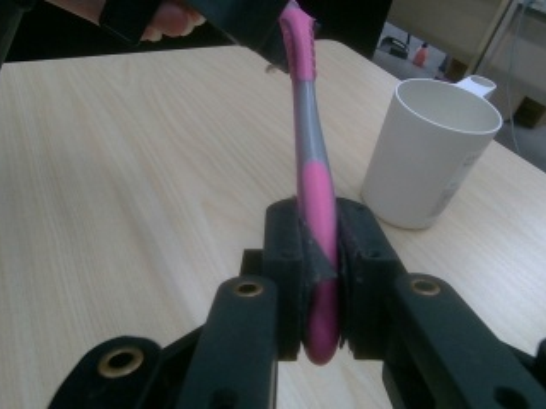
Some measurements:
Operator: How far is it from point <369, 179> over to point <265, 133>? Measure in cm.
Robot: about 12.4 centimetres
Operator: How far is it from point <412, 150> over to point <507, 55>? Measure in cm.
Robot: about 154.3 centimetres
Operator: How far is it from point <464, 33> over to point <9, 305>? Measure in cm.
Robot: about 165.3 centimetres
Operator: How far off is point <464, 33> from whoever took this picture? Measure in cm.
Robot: about 140.4 centimetres
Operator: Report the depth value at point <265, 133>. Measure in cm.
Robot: about 37.1 centimetres
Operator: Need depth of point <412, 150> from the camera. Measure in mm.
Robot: about 249 millimetres
